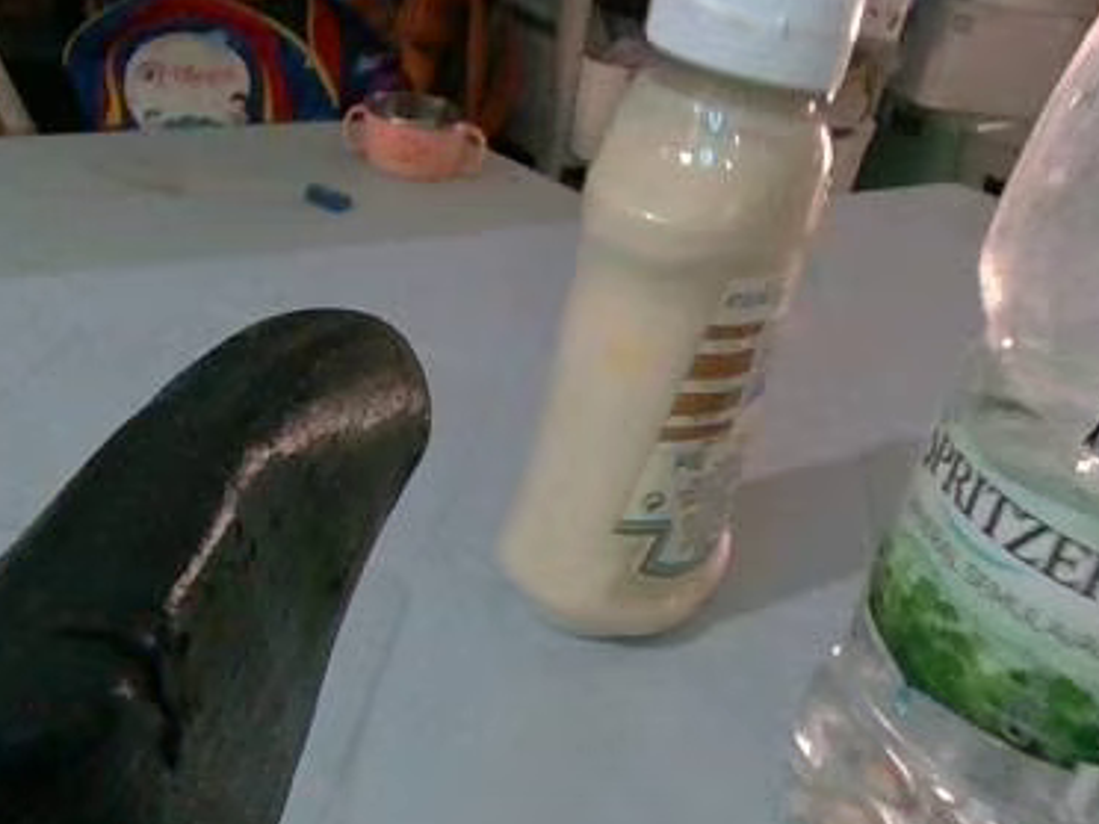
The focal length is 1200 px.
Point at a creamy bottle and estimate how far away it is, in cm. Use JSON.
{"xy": [689, 329], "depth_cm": 21.8}
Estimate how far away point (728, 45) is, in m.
0.20
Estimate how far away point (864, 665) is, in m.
0.20
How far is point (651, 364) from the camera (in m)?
0.22
